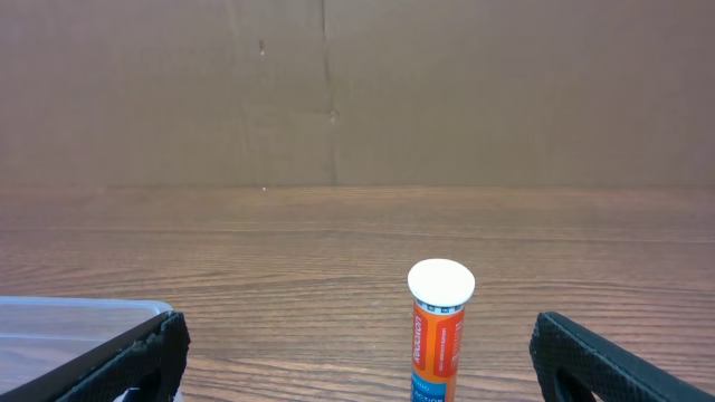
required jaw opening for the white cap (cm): 3.5
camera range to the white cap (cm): 19.5
